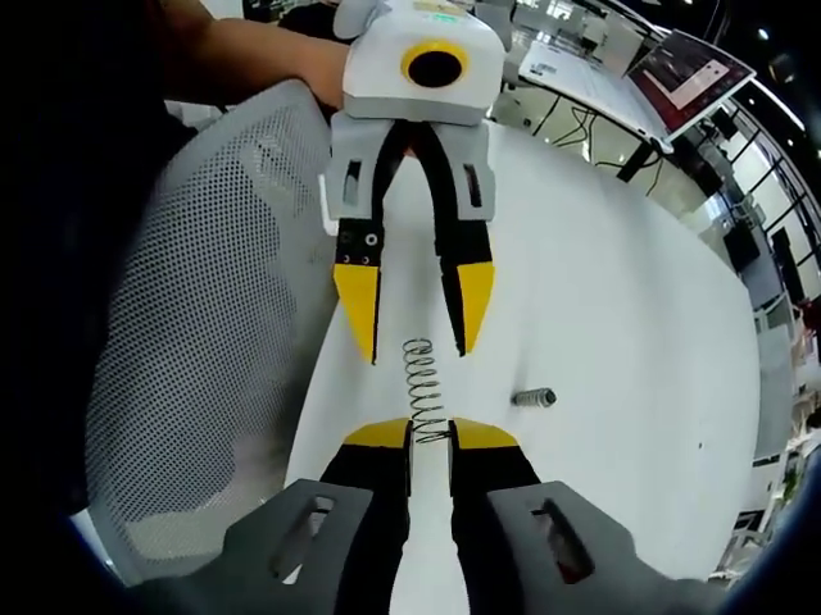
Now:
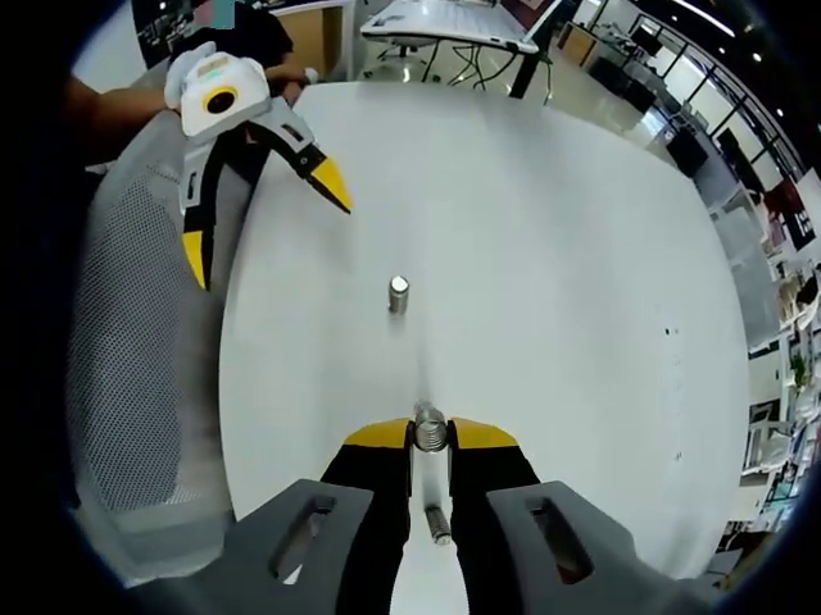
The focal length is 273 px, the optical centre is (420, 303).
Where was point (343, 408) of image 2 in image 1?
[442, 487]
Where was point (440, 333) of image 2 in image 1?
[547, 432]
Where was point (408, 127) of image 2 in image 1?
[545, 197]
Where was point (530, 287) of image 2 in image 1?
[621, 398]
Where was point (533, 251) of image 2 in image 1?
[630, 364]
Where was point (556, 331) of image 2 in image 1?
[627, 440]
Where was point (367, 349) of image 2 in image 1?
hidden
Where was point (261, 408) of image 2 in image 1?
hidden
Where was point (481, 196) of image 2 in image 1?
[602, 298]
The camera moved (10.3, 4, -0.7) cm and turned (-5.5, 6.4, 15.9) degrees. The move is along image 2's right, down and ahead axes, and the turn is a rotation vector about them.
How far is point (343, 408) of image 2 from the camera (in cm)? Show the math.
Match in image 1: (442, 487)
Lens distortion: too large to triangulate
Depth ≈ 21.7 cm
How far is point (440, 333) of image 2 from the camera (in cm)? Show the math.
Match in image 1: (547, 432)
Lens distortion: too large to triangulate
Depth ≈ 24.9 cm
